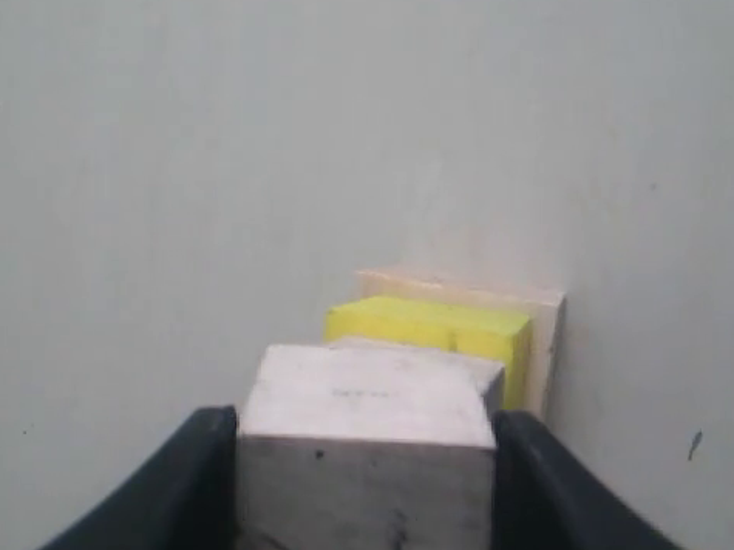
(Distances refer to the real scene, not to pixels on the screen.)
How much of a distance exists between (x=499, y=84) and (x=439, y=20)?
42mm

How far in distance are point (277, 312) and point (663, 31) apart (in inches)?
8.76

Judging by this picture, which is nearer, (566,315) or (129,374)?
(566,315)

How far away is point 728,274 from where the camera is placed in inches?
12.97

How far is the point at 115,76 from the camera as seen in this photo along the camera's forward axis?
1.343 ft

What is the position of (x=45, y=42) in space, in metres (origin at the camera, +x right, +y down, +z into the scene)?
(-0.177, -0.129, 0.421)

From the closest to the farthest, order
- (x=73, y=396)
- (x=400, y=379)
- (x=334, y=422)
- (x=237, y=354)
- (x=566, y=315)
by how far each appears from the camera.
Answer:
(x=334, y=422) → (x=400, y=379) → (x=566, y=315) → (x=237, y=354) → (x=73, y=396)

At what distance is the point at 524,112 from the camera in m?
0.349

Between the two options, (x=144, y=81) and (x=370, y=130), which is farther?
(x=144, y=81)

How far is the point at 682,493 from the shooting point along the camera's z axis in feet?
1.114

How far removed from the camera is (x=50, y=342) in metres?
0.433

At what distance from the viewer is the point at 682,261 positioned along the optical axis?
33.4 centimetres

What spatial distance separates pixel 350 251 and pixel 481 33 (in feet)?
0.394

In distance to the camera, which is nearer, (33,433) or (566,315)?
(566,315)

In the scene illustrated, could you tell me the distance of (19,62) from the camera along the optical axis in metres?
0.427

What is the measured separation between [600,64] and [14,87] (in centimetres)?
31.5

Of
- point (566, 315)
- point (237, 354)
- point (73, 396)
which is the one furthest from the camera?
point (73, 396)

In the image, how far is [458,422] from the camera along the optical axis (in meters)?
0.115

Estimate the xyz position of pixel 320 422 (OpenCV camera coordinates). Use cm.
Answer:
(-0.7, 2.2, 11.1)

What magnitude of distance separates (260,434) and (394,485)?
0.025 meters

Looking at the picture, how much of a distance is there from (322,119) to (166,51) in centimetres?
9.5

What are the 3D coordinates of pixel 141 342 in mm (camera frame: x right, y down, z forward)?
(-123, 37, 415)

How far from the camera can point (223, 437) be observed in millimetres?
107
